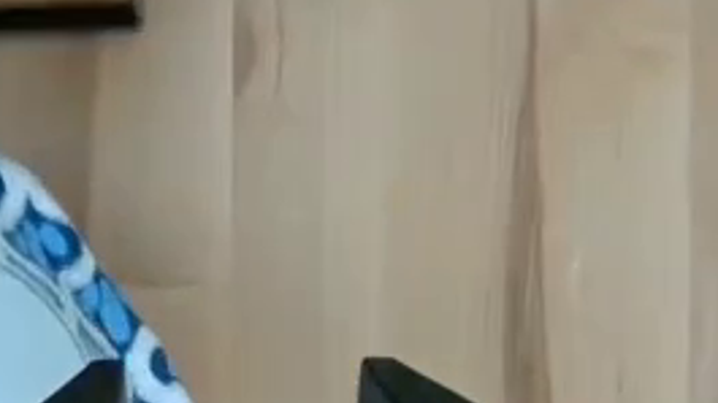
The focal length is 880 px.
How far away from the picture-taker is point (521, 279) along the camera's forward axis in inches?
11.15

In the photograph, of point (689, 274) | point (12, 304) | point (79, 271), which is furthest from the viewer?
point (689, 274)

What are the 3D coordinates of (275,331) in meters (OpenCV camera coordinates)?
(-0.027, 0.040, 0.271)

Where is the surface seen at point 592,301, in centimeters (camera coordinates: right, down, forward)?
(6.8, 3.1, 28.6)

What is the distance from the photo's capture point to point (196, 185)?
10.65 inches

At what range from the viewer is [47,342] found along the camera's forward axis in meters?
0.249

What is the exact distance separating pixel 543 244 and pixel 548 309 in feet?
0.065

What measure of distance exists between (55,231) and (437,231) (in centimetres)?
11.8

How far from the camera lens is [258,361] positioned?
27.0cm

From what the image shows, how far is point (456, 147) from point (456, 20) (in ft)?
0.129

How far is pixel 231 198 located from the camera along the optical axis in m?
0.272

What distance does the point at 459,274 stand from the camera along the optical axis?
0.281 meters

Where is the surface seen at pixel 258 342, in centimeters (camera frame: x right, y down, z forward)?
(-3.2, 4.4, 27.0)

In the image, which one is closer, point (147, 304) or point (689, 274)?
point (147, 304)

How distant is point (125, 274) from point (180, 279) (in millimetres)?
17

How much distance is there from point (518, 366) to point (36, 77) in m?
0.174

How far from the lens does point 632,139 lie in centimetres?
29.1

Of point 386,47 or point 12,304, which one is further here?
point 386,47

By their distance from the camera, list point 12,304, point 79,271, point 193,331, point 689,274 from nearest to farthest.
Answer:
point 79,271, point 12,304, point 193,331, point 689,274

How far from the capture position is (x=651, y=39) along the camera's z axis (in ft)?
0.963

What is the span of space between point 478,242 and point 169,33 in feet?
0.378

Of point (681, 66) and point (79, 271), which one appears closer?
point (79, 271)

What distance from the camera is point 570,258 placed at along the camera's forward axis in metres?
0.286
